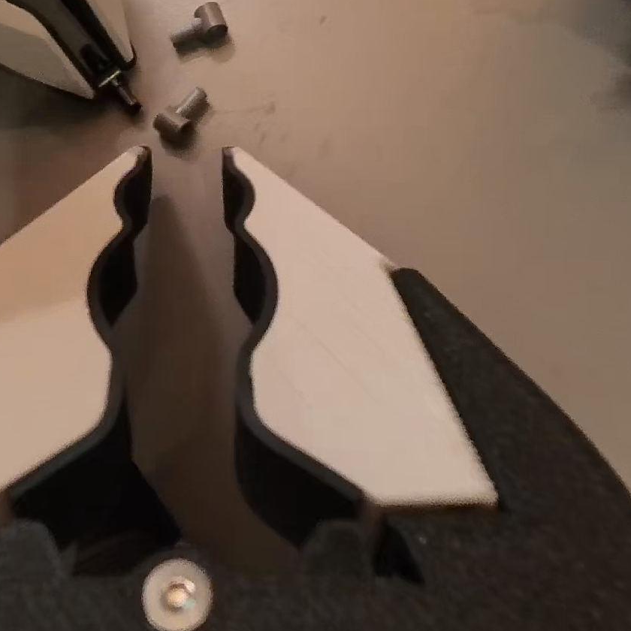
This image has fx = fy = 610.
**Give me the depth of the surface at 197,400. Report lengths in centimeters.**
roughly 14.8 centimeters

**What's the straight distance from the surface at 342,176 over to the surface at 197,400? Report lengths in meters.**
roughly 0.066 meters

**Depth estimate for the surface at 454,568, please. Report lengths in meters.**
roughly 0.067 meters

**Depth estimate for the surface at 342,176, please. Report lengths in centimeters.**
roughly 15.2 centimeters

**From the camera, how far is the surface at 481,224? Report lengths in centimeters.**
roughly 15.1 centimeters

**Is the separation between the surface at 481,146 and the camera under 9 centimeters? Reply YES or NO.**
NO

